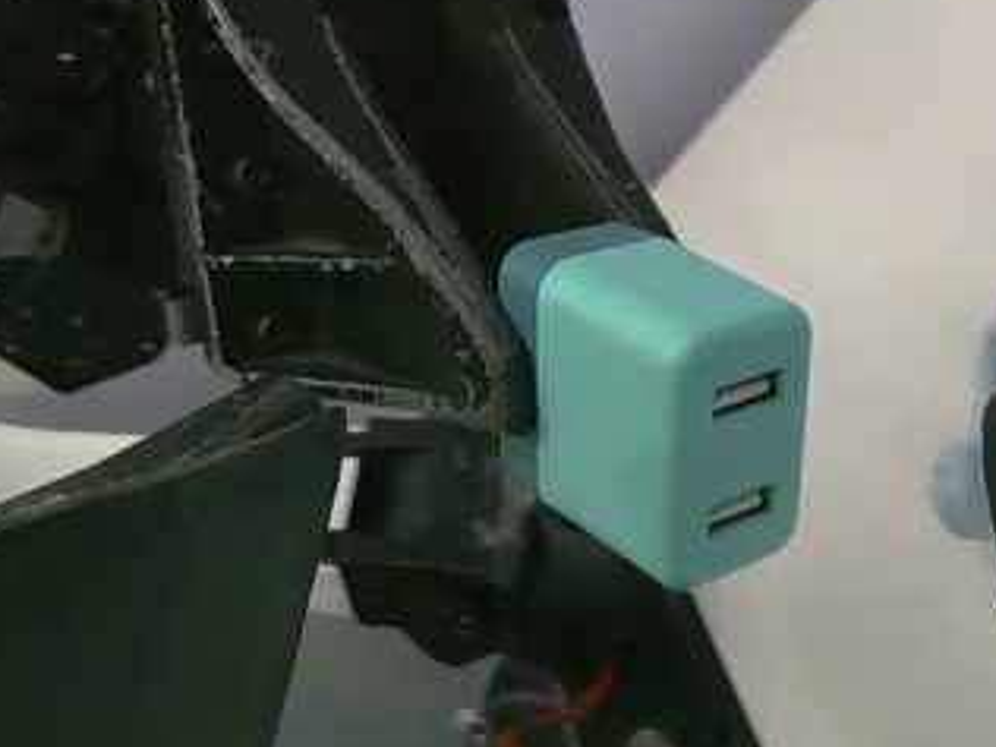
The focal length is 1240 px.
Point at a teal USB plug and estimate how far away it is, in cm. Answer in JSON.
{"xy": [669, 364], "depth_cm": 15.6}
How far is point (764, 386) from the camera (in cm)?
16.4
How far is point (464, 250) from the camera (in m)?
0.193
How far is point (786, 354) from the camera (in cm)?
16.4
